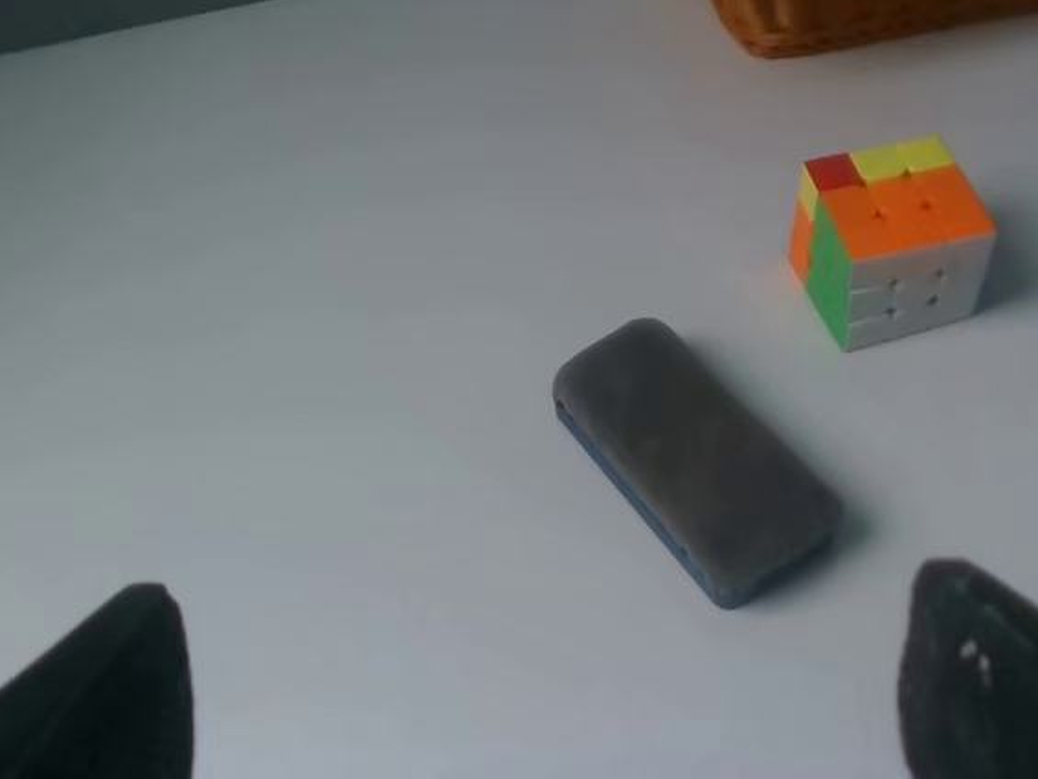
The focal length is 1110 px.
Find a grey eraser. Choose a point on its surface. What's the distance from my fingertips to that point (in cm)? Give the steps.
Where the fingertips would meet: at (526, 616), depth ≈ 12.4 cm
Grey eraser: at (697, 458), depth ≈ 40.5 cm
Ahead = object depth - fingertip depth = 40.5 - 12.4 = 28.1 cm
Right of the fingertips ≈ 7.0 cm
Down from the fingertips ≈ 1.1 cm
Straight-line distance = sqrt(ahead^2 + right^2 + down^2) = sqrt(28.1^2 + 7.0^2 + 1.1^2) = 29.0 cm
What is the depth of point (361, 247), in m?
0.523
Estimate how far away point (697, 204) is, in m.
0.516
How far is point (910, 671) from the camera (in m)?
0.120
